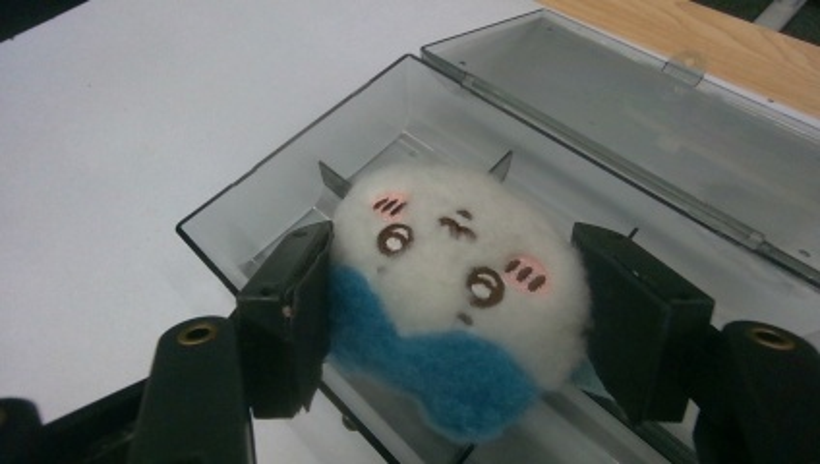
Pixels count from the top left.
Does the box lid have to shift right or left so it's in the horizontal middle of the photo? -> left
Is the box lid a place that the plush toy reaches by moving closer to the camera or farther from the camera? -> farther
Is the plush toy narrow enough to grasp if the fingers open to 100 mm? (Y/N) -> Y
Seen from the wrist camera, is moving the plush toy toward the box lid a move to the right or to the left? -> right
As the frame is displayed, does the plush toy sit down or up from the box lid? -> down
